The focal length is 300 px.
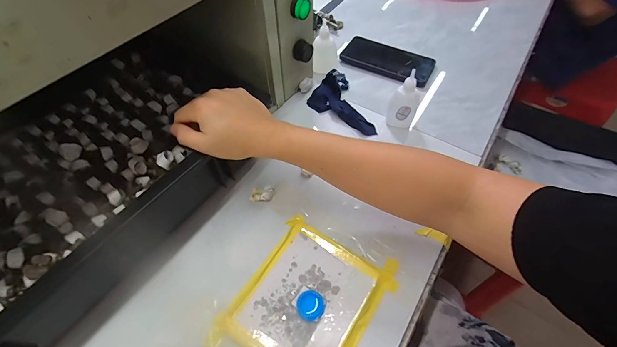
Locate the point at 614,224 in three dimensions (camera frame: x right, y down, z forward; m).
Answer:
(0.221, 0.036, 0.214)

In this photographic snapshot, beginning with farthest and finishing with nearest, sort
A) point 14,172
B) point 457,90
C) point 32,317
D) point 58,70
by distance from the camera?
point 457,90, point 14,172, point 32,317, point 58,70

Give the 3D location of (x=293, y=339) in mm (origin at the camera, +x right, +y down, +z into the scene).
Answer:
(-15, 171, 307)

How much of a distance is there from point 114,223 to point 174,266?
0.085 m

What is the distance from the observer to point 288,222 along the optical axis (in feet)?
1.258

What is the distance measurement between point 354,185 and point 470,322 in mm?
326

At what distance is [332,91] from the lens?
492mm

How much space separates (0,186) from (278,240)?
13.51 inches

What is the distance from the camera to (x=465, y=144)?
1.478 ft

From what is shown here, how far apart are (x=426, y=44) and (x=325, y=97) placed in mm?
276

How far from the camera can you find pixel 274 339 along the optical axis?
1.009 feet

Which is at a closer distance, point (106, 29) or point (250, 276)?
point (106, 29)

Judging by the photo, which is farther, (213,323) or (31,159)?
(31,159)

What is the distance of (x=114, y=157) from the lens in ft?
1.249

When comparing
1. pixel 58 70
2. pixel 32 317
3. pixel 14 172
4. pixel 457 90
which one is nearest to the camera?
pixel 58 70

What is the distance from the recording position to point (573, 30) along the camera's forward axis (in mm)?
784

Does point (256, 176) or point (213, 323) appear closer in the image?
point (213, 323)

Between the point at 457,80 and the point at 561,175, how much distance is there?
1.330 feet

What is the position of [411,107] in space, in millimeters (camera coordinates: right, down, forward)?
(154, -97, 442)

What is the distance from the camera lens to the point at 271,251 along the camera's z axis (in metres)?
0.364

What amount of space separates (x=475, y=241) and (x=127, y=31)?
36.4 cm

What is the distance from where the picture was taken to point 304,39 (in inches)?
17.85

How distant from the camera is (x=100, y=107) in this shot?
1.451 feet
